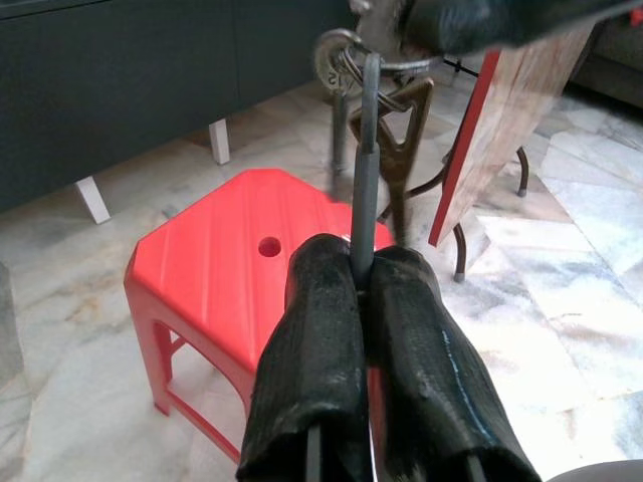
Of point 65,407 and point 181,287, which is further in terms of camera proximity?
point 65,407

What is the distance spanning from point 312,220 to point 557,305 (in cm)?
81.1

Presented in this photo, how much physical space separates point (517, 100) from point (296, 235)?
0.55 m

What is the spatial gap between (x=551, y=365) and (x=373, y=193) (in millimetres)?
1025

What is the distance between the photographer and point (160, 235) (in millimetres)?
513

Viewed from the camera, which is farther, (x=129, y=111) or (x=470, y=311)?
(x=470, y=311)

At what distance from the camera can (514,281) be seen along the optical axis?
1085 mm

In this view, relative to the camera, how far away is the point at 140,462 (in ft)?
2.40

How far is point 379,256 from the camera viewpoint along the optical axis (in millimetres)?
87

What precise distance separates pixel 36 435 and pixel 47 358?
0.503ft

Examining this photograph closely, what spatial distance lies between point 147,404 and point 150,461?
0.11m

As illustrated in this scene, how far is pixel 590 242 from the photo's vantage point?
3.990 ft

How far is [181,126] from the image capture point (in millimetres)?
999

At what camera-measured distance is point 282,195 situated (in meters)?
0.58

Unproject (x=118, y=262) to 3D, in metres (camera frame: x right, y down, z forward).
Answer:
(-0.517, 0.054, 1.019)

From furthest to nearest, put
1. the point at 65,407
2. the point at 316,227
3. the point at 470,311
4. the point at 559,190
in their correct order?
the point at 559,190 > the point at 470,311 > the point at 65,407 > the point at 316,227

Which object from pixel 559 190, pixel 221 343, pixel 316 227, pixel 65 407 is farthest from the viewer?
pixel 559 190

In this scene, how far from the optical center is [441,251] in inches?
44.71

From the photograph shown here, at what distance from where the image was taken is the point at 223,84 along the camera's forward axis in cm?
102.4

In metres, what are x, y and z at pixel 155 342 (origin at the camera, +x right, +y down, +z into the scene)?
(-0.240, 0.145, 0.576)

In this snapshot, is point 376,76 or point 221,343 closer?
point 376,76

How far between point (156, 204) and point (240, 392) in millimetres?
867

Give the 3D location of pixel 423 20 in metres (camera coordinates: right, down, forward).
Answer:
(0.025, -0.056, 0.104)
